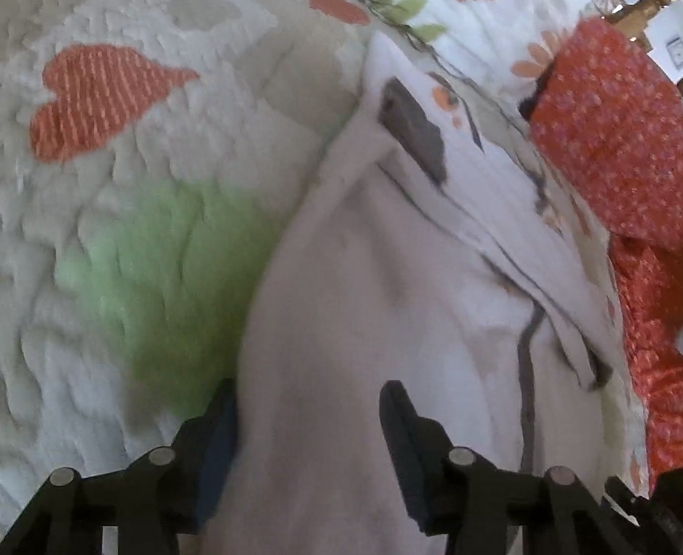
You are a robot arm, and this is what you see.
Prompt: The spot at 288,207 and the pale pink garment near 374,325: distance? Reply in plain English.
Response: The distance is about 6.7 centimeters.

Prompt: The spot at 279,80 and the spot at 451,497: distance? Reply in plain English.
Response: The distance is about 23.2 centimeters.

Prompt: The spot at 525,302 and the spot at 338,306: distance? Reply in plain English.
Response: The distance is about 17.2 centimeters.

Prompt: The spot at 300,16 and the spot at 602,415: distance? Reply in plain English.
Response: The distance is about 55.1 centimeters.

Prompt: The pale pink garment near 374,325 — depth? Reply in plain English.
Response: I'd say 15.7 centimeters.

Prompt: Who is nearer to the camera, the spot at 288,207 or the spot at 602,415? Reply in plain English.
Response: The spot at 288,207 is closer.

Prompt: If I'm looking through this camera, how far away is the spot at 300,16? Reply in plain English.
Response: Depth: 25.4 centimeters.

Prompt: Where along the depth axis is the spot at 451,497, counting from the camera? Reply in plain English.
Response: Around 6.5 centimeters.

